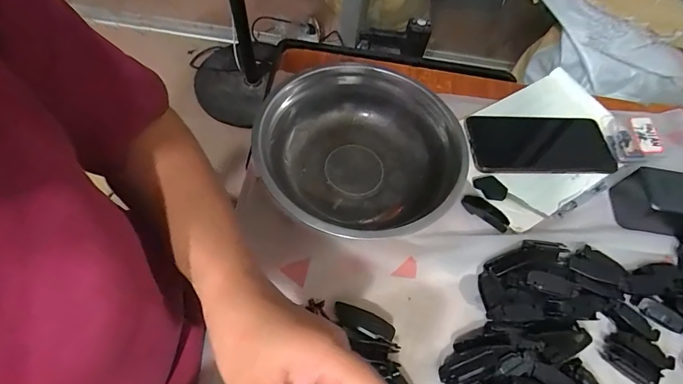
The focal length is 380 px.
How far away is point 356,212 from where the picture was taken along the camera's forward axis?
0.390m

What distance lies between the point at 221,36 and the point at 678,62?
1233mm

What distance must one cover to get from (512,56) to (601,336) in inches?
46.75

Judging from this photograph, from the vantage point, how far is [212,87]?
118.7 cm

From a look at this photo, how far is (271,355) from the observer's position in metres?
0.195

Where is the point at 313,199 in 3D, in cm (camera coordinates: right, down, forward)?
(-2.9, 0.8, 39.5)

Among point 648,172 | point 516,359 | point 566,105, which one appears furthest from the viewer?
point 566,105

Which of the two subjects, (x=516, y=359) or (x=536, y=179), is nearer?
(x=516, y=359)

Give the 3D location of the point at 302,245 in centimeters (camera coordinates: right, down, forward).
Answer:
(-3.5, 4.9, 34.4)

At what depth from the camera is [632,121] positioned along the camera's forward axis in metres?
0.432

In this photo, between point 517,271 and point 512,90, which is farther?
point 512,90

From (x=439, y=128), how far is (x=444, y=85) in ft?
0.428

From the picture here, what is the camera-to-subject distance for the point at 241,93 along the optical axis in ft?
3.892

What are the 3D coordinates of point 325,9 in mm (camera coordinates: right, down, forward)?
(-62, -720, 1485)

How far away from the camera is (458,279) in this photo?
0.366 m

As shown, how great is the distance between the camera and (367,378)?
0.189 m

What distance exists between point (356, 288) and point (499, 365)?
0.132m

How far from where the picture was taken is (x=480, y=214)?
39.4 cm

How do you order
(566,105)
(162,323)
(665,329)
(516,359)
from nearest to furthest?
(162,323), (516,359), (665,329), (566,105)

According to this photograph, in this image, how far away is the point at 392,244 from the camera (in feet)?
1.206

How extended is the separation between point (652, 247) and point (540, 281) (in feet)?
0.527

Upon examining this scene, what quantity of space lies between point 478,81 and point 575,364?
1.098 ft
